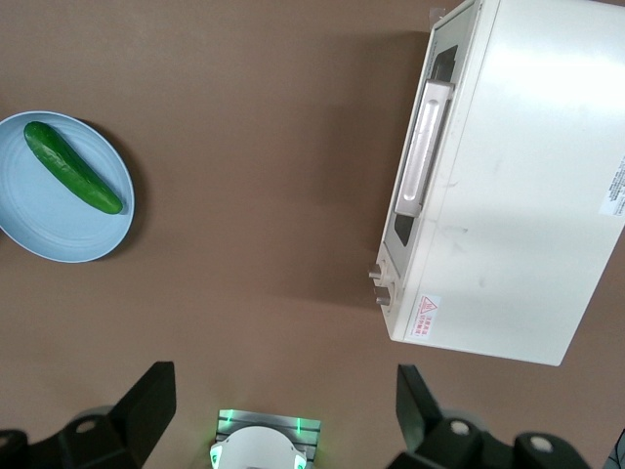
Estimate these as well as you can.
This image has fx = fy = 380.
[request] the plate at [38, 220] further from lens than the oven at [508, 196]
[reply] Yes.
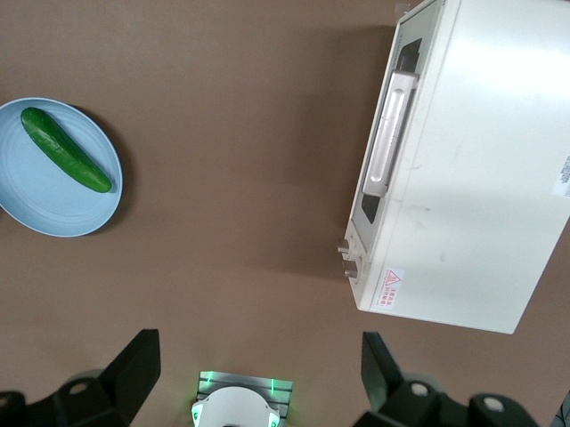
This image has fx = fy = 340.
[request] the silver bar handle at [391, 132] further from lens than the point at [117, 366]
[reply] Yes.
